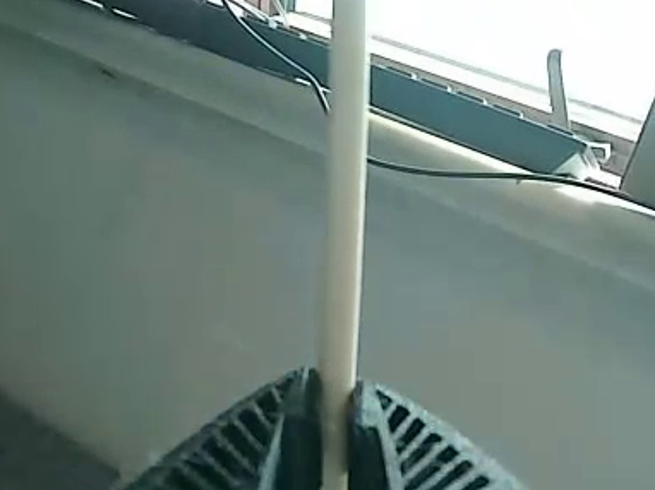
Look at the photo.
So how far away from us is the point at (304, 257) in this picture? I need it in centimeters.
44.5 centimeters.

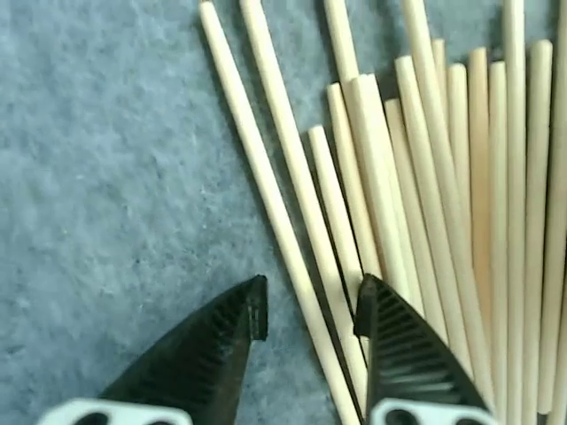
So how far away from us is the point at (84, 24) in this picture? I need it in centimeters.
11.1 centimeters.

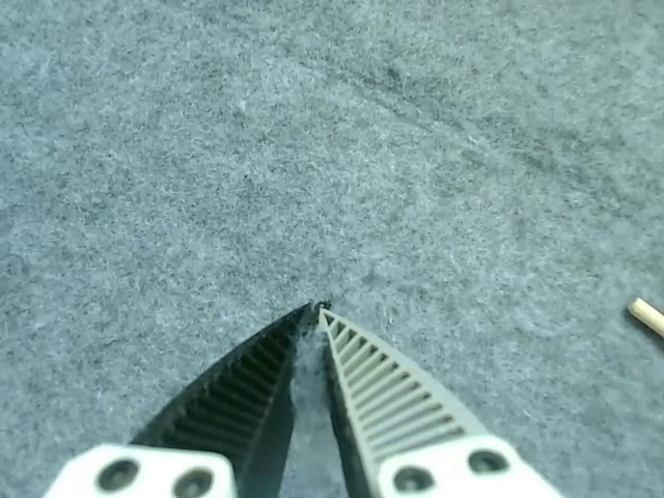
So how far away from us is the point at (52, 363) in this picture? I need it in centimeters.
17.0 centimeters.

